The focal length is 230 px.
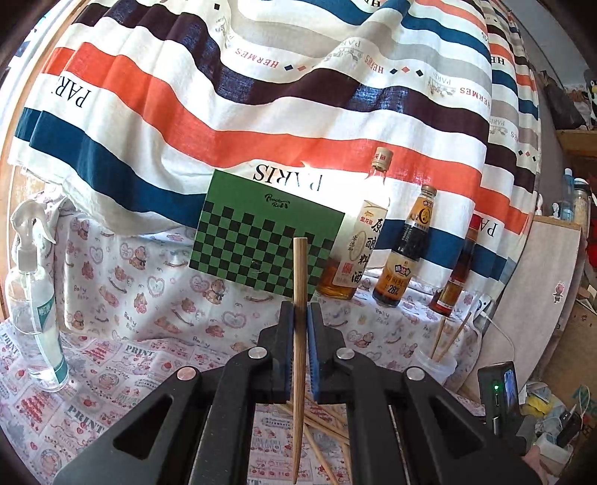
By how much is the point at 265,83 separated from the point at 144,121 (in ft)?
0.726

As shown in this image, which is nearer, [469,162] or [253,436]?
[253,436]

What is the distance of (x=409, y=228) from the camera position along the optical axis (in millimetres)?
395

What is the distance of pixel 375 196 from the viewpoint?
33.5cm

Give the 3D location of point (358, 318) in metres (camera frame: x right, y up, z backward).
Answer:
(0.102, -0.116, -0.362)

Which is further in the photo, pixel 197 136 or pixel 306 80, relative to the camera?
pixel 197 136

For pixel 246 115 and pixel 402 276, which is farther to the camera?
pixel 402 276

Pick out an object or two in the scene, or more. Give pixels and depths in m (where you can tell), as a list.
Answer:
- green checkered box [261, 243]: 0.286 m
- single chopstick [299, 269]: 0.115 m
- striped curtain [261, 93]: 0.334 m
- clear spray bottle [36, 299]

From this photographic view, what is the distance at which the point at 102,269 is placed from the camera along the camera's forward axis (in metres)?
0.279

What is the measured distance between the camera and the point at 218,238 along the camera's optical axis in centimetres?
27.7

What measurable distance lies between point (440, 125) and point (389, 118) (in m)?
0.132

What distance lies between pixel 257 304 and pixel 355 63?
421 mm

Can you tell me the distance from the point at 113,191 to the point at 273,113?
0.900 feet

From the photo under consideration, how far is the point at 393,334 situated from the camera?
384 millimetres

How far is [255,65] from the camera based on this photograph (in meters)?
0.328

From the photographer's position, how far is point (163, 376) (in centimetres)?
23.6

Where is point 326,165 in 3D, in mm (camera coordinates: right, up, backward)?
(52, 149, -385)

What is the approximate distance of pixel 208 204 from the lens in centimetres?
26.4
